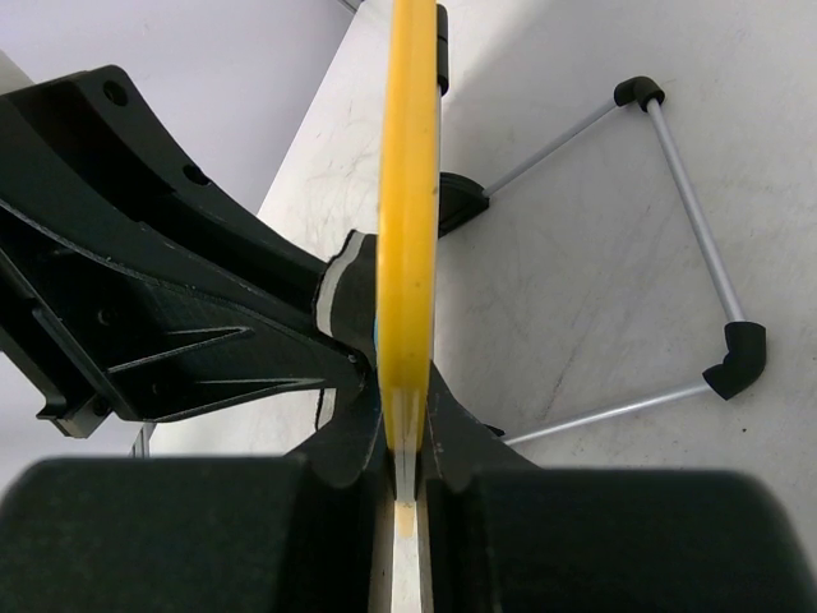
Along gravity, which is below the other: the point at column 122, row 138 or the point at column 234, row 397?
The point at column 234, row 397
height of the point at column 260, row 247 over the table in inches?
5.3 inches
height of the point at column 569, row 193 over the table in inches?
0.0 inches
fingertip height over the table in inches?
3.5 inches
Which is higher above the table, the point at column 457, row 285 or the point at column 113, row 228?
The point at column 113, row 228
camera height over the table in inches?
7.0 inches
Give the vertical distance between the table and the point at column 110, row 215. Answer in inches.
6.9 inches
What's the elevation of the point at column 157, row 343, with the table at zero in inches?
5.8 inches
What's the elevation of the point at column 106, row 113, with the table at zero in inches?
7.3 inches
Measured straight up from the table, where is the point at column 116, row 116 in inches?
7.2 inches
